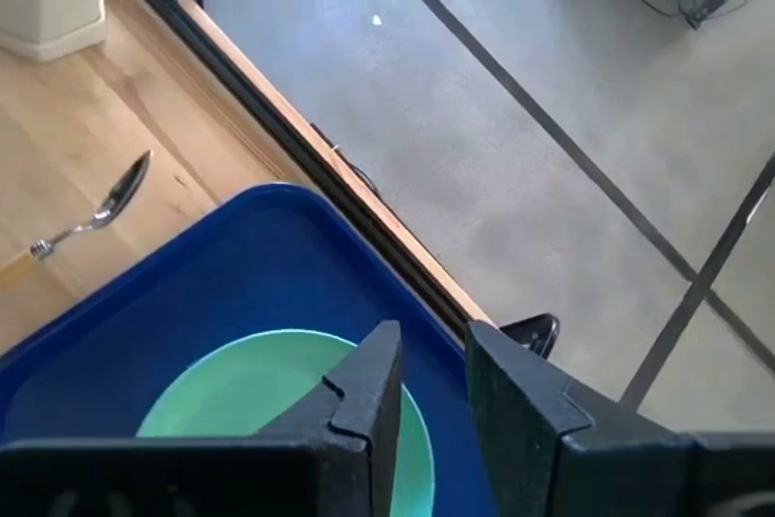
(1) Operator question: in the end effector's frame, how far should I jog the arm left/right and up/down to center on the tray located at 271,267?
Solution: Move the gripper 13.3cm to the left and 11.6cm down.
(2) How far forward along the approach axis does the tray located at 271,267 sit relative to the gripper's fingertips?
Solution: Approximately 34.0cm.
